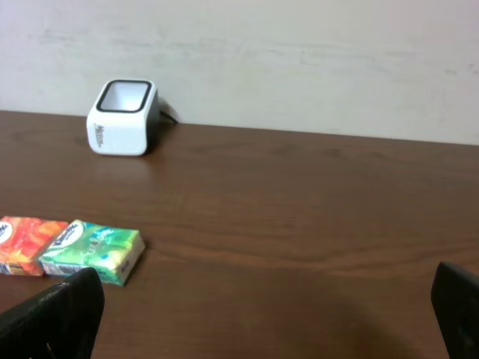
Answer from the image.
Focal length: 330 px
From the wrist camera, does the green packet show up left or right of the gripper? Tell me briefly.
Going by the photo, left.
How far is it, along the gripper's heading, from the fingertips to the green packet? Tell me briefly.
Something like 16.2 cm.
